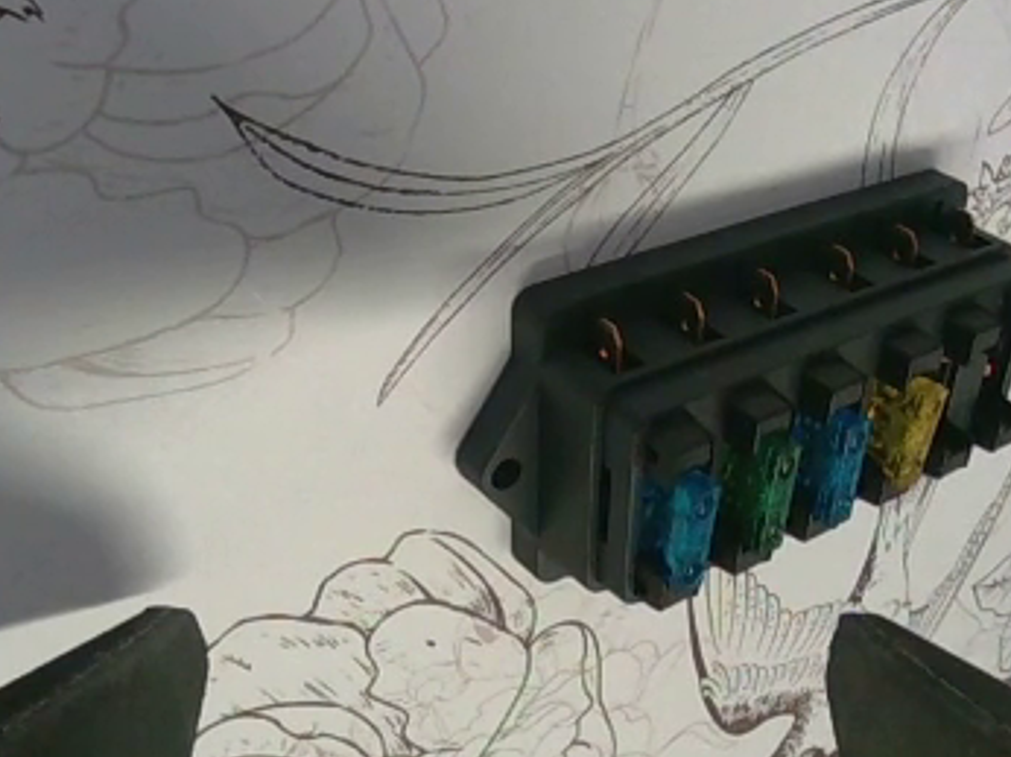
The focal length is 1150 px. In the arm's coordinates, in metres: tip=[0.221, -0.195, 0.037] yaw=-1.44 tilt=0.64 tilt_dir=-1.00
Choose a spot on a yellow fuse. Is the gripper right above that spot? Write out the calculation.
Yellow fuse: at (910, 416)
Where the gripper would land: (357, 507)
Gap right in the image ≈ 0.080 m
Gap up in the image ≈ 0.006 m
Image right, in the arm's axes = (cos(yaw), sin(yaw)) = (cos(-1.44), sin(-1.44)) = (0.130, -0.991)
Image up, in the arm's axes = (-sin(yaw), cos(yaw)) = (0.991, 0.130)
Move = gap right × image right + gap up × image up = 0.080 × (0.130, -0.991) + 0.006 × (0.991, 0.130) = (0.016, -0.079) m
New position = tip + move = (0.221, -0.195) + (0.016, -0.079) = (0.237, -0.274) m
Length of the move = √(0.016² + (-0.079)²) = 0.081 m
Lined up (within 0.02 m)? 0.081 ≥ 0.02, so no
